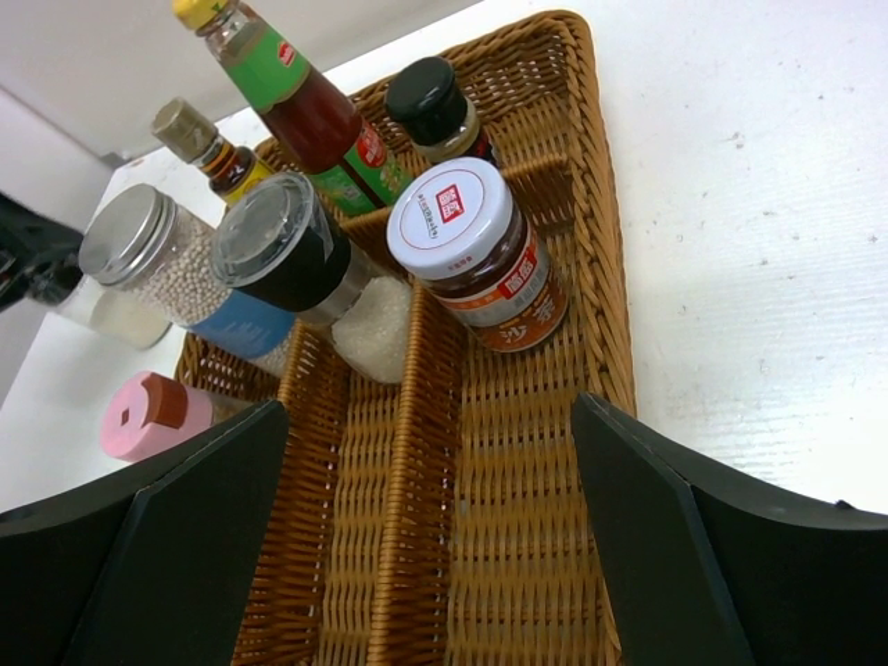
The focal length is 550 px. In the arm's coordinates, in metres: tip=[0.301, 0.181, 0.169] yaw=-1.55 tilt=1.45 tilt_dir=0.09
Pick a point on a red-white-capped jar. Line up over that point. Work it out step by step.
Red-white-capped jar: at (461, 235)
Spot straight below the gripper: (586, 517)
Offset right in the picture: about -0.010 m
Offset up in the picture: about 0.100 m
Picture right, in the arm's axes = (cos(yaw), sin(yaw)) = (cos(-1.55), sin(-1.55)) = (0.021, -1.000)
Picture up, in the arm's axes = (-sin(yaw), cos(yaw)) = (1.000, 0.021)
Move = offset right * picture right + offset up * picture up = -0.010 * (0.021, -1.000) + 0.100 * (1.000, 0.021) = (0.100, 0.012) m
Target = tip + move = (0.301, 0.181) + (0.100, 0.012) = (0.401, 0.193) m
Distance to move = sqrt(0.100^2 + 0.012^2) = 0.101 m
Lined up before moving (within 0.02 m)? 0.101 >= 0.02, so no
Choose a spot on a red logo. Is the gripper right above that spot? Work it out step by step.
Red logo: at (451, 208)
Spot straight below the gripper: (586, 517)
Offset right in the picture: about -0.014 m
Offset up in the picture: about 0.116 m
Picture right, in the arm's axes = (cos(yaw), sin(yaw)) = (cos(-1.55), sin(-1.55)) = (0.021, -1.000)
Picture up, in the arm's axes = (-sin(yaw), cos(yaw)) = (1.000, 0.021)
Move = offset right * picture right + offset up * picture up = -0.014 * (0.021, -1.000) + 0.116 * (1.000, 0.021) = (0.116, 0.016) m
Target = tip + move = (0.301, 0.181) + (0.116, 0.016) = (0.417, 0.197) m
Distance to move = sqrt(0.116^2 + 0.016^2) = 0.117 m
Lined up (within 0.02 m)? 0.117 >= 0.02, so no
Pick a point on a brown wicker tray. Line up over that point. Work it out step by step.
Brown wicker tray: at (430, 537)
Spot straight below the gripper: (586, 517)
Offset right in the picture: about -0.071 m
Offset up in the picture: about -0.006 m
Picture right, in the arm's axes = (cos(yaw), sin(yaw)) = (cos(-1.55), sin(-1.55)) = (0.021, -1.000)
Picture up, in the arm's axes = (-sin(yaw), cos(yaw)) = (1.000, 0.021)
Move = offset right * picture right + offset up * picture up = -0.071 * (0.021, -1.000) + (-0.006) * (1.000, 0.021) = (-0.007, 0.071) m
Target = tip + move = (0.301, 0.181) + (-0.007, 0.071) = (0.294, 0.252) m
Distance to move = sqrt((-0.007)^2 + 0.071^2) = 0.071 m
Lined up before moving (within 0.02 m)? 0.071 >= 0.02, so no
